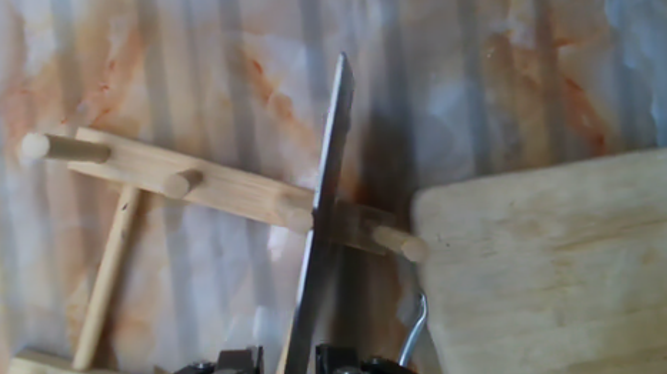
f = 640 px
Compute the depth of the point at x=460, y=357 in camera coordinates.
A) 32.0 centimeters B) 14.7 centimeters
A
Report the point-to-point distance between the point at x=424, y=277 and the point at x=462, y=179.
A) 8.5 centimeters B) 2.4 centimeters C) 5.5 centimeters D) 3.6 centimeters
C
how far away is the point at x=534, y=116 from the point at x=364, y=104
A) 17.6 centimeters B) 34.9 centimeters C) 8.9 centimeters D) 4.5 centimeters
C
Tell me if the point at x=297, y=179 is nearer to the camera than 19 centimeters.
A) Yes B) No
B
How far away does the point at x=424, y=277 sit from the point where this was shot?
A) 31.6 centimeters B) 19.6 centimeters
A
Is distance camera to the point at x=462, y=179 smaller than 60 centimeters?
A) No B) Yes
B
The point at x=364, y=104 is how far from the camera?
A) 32.5 centimeters B) 16.2 centimeters
A
